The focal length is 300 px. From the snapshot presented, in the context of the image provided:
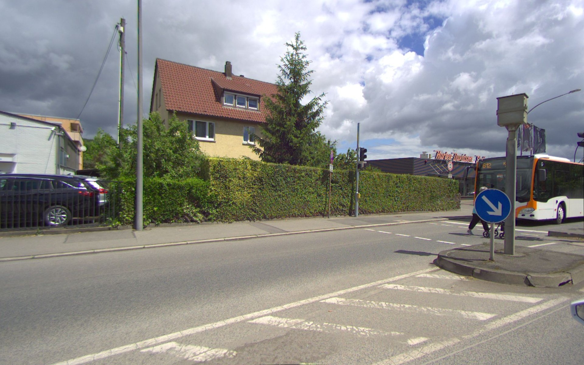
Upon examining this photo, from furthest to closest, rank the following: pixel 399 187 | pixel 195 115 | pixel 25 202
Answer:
pixel 195 115 → pixel 399 187 → pixel 25 202

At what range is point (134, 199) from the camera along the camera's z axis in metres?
8.92

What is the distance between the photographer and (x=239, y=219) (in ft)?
36.1

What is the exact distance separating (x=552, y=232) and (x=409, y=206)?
7.58 meters

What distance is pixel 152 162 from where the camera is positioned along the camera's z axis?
33.4 feet

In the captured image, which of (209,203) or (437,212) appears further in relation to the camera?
(437,212)

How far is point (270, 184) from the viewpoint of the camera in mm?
11652

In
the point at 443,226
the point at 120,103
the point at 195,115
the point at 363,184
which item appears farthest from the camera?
the point at 195,115

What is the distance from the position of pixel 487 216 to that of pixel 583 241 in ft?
17.6

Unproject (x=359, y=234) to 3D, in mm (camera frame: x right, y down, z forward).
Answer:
(1931, 1445, 8941)

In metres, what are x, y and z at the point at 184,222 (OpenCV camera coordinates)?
(-3.62, 1.18, 9.85)

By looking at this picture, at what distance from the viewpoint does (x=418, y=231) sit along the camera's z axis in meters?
9.92

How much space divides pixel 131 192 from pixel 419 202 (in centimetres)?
1483

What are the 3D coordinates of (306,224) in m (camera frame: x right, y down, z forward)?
(0.45, 1.36, 10.65)

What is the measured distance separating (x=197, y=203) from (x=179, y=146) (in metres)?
2.04

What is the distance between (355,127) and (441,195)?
8379 mm

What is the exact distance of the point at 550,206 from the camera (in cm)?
1328

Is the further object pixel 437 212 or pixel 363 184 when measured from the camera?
pixel 437 212

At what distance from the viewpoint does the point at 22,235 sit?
7.42 metres

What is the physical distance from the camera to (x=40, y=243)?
6831 mm

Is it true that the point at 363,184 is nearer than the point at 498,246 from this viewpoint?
No

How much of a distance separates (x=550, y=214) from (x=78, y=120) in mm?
58280

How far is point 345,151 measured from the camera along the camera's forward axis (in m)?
26.6
